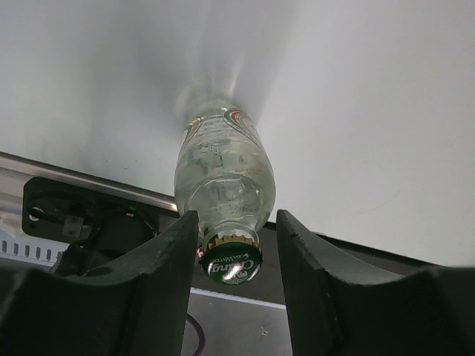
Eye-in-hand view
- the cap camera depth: 13.2 cm
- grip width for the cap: 2.8 cm
